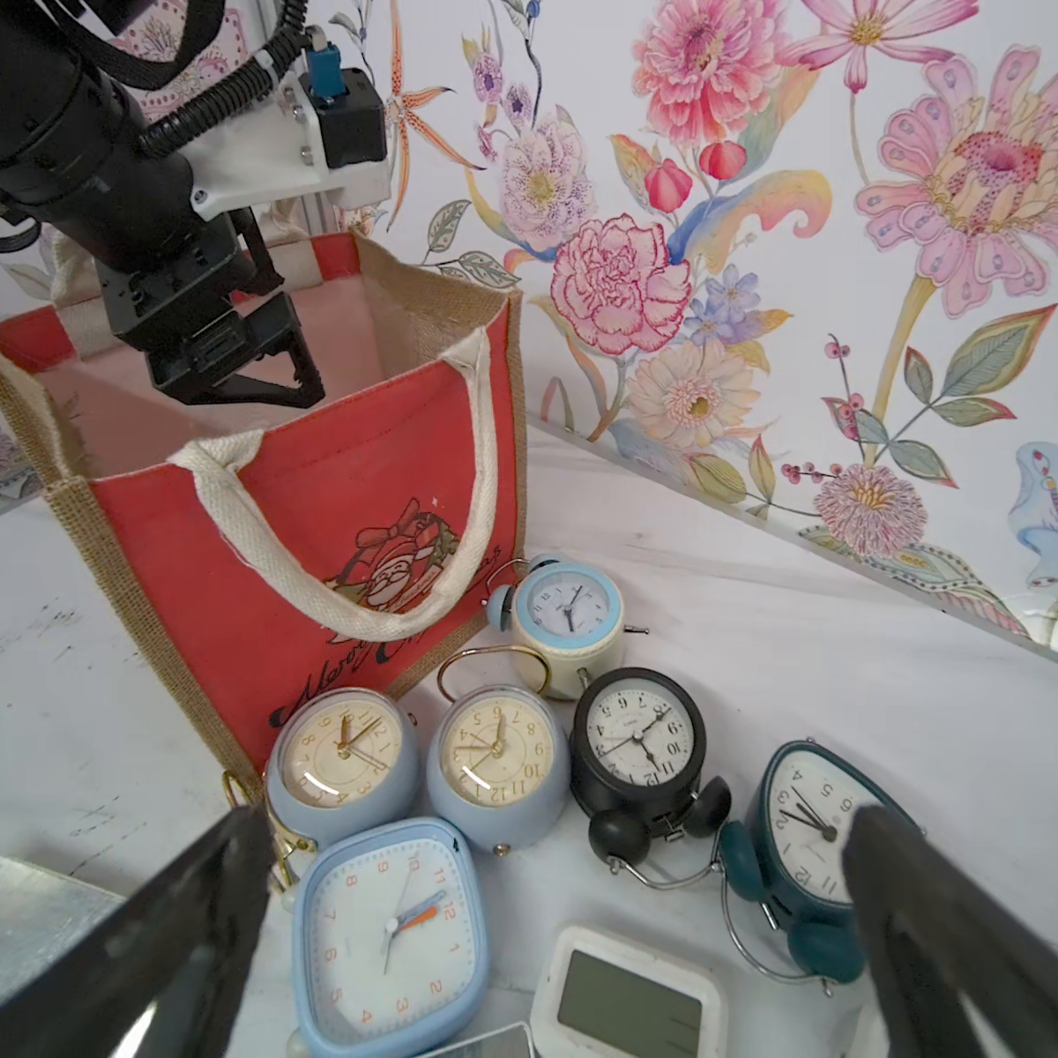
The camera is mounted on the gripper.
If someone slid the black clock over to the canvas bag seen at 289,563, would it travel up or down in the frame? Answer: up
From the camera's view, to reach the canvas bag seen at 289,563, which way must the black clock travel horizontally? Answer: left
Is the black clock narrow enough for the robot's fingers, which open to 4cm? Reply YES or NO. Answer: NO
